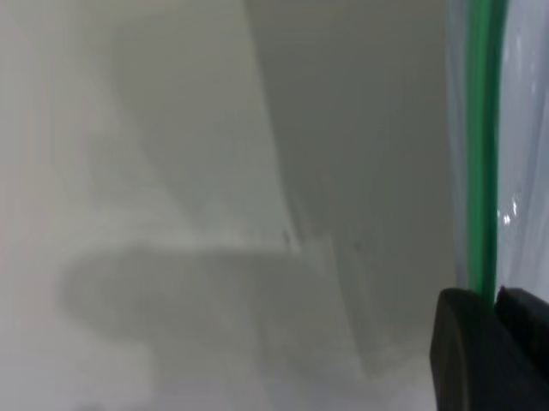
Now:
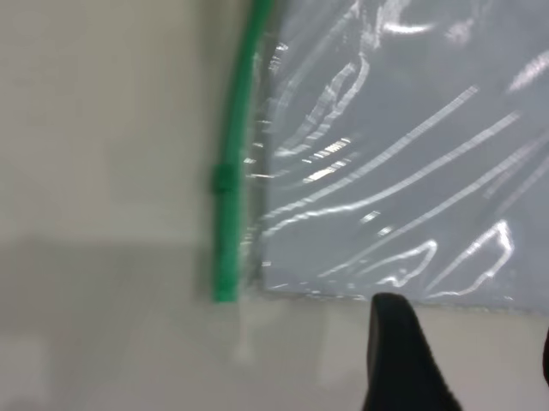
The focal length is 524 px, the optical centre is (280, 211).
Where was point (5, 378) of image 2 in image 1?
out of view
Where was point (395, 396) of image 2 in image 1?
on the gripper
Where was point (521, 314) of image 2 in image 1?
out of view
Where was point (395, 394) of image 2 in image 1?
on the gripper
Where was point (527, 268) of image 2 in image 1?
out of view
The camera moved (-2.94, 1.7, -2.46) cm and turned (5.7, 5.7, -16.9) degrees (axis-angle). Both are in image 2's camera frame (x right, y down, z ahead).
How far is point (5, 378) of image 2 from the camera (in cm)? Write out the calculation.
Same point in image 1: out of view, so can't triangulate
Estimated depth ≈ 19.7 cm
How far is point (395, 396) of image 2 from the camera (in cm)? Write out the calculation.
Same point in image 1: it moves with the camera, so can't triangulate
Estimated depth ≈ 8.3 cm
